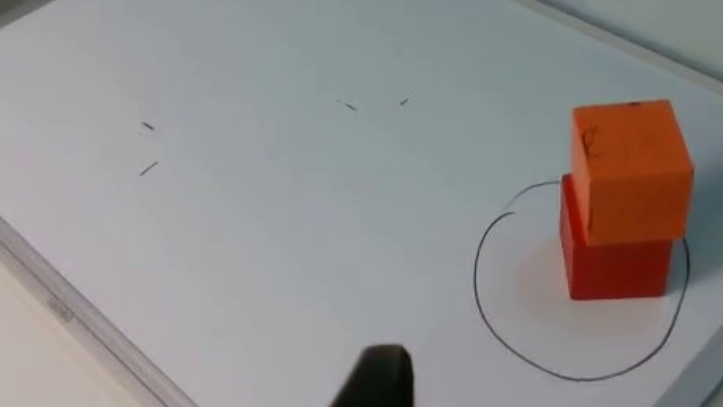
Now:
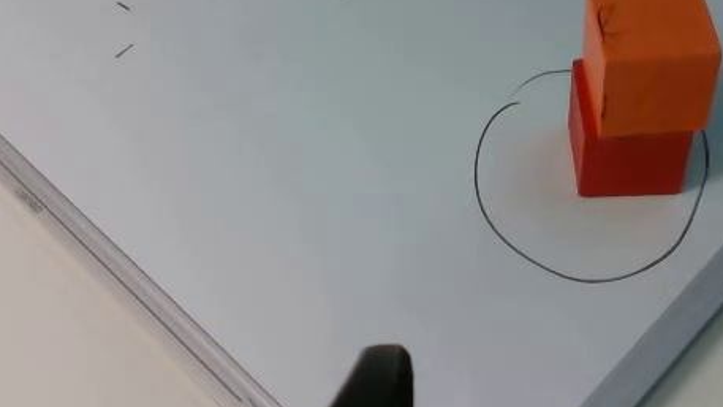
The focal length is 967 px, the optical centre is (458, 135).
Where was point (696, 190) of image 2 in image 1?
[679, 292]
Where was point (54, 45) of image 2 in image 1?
[83, 163]
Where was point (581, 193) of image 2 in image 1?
[572, 296]
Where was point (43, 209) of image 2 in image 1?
[73, 318]
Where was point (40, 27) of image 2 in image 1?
[70, 147]
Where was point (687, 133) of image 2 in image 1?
[667, 241]
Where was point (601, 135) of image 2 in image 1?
[589, 243]
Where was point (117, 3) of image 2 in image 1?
[143, 124]
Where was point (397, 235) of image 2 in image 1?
[403, 338]
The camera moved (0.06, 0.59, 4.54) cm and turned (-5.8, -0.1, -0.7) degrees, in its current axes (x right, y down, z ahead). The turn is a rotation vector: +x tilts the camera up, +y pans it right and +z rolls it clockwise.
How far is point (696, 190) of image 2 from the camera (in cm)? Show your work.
Same point in image 1: (679, 292)
Lens distortion: small
Corrected for the turn = (679, 292) rotated by (5.8, 0.1, 0.7) degrees = (677, 196)
Shift in x = 677 - 696 = -19 px
Pixels from centre = 677 - 458 = 219 px
Depth = (focal length × move right - pixels from centre × move ahead) / shift = (967 × 0.06 - 219 × 4.54) / (-19) = (58.02 - 994.26) / (-19) = -936.24 / (-19) = 49.3 cm
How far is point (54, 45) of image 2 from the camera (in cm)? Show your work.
Same point in image 1: (83, 163)
Lens distortion: small
Corrected for the turn = (83, 163) rotated by (5.8, 0.1, 0.7) degrees = (84, 60)
Shift in x = 84 - 54 = 30 px
Pixels from centre = 84 - 458 = -374 px
Depth = (focal length × move right - pixels from centre × move ahead) / shift = (967 × 0.06 - (-374) × 4.54) / 30 = (58.02 - (-1697.96)) / 30 = 1755.98 / 30 = 58.5 cm
